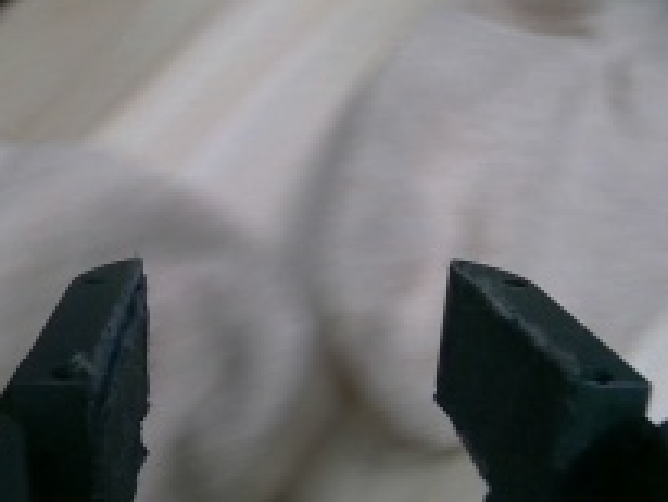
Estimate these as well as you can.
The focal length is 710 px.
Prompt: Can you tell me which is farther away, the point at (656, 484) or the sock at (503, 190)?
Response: My answer is the sock at (503, 190).

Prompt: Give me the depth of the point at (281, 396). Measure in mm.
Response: Somewhere near 145 millimeters.

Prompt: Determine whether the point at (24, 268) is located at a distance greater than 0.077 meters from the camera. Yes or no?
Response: Yes.

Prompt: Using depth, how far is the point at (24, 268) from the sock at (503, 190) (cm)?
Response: About 11.2 centimeters, straight-line.

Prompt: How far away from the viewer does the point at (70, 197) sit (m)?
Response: 0.161 meters from the camera.

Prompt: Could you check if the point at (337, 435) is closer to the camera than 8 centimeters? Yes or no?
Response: No.

